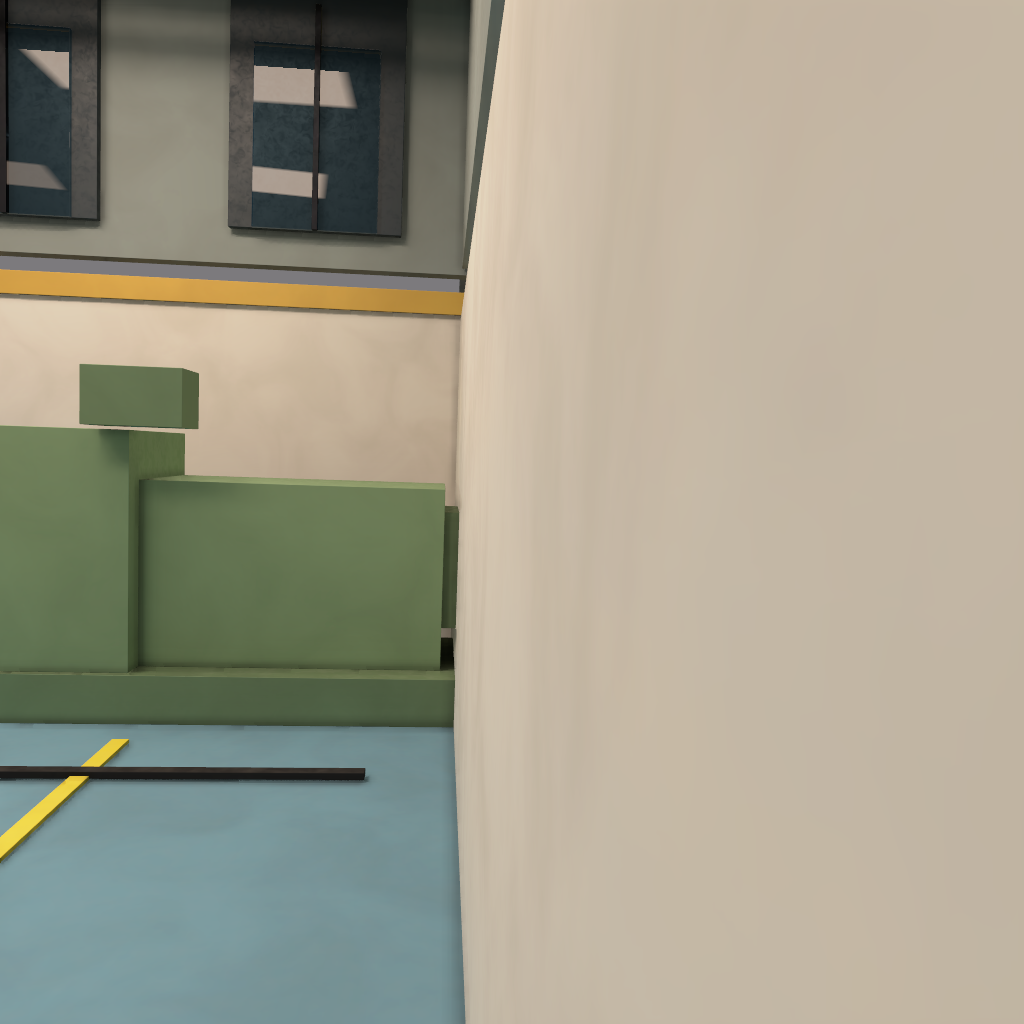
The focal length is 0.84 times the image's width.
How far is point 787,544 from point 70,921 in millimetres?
1884

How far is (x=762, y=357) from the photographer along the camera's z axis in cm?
17.6

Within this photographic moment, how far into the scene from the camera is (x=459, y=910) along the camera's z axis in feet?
5.66

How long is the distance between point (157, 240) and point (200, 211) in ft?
0.74

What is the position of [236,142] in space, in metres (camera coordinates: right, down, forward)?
(-1.193, -1.600, 3.760)

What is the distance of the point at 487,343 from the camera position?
4.370 ft

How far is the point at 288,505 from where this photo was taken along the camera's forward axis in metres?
2.88

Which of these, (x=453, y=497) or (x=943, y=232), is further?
(x=453, y=497)

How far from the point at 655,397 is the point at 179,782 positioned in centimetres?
238.4

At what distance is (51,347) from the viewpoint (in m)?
3.80

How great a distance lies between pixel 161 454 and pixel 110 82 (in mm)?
1849

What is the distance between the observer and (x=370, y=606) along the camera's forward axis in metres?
2.93

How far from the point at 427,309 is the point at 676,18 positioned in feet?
12.29

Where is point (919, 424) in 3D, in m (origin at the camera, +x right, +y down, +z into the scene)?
(0.055, -0.012, 0.117)

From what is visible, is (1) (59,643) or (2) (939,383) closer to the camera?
(2) (939,383)

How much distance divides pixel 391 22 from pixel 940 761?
4.29 meters

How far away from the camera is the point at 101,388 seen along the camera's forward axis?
2598 millimetres

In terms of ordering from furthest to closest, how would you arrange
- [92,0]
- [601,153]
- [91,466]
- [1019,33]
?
[92,0] > [91,466] > [601,153] > [1019,33]

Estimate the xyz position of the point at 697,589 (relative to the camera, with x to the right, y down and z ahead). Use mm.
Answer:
(46, 19, 215)

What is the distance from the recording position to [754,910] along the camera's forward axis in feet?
0.56

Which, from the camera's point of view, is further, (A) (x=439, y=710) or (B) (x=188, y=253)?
(B) (x=188, y=253)

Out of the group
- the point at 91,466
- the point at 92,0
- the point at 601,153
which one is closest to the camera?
the point at 601,153

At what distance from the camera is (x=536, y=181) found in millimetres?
648
